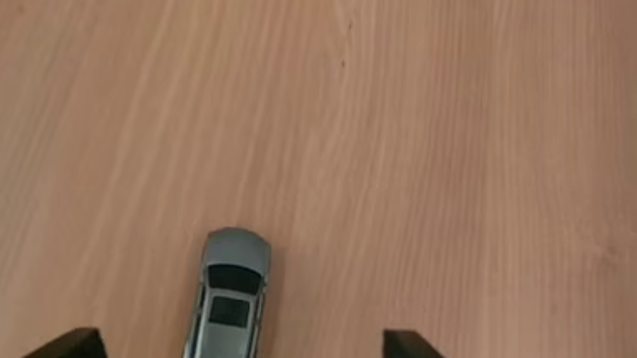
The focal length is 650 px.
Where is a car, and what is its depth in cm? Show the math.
Pixel: (235, 265)
Endpoints: (192, 311), (260, 323)
Span in the image = sqrt((260 - 192)**2 + (323 - 311)**2) = 69 px
Actual span ~ 2.4 cm
Distance = focal length * actual span / span in the image = 650 * 2.4 / 69 = 22.6 cm
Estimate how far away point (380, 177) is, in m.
0.28
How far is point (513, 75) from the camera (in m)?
0.31
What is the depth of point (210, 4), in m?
0.30
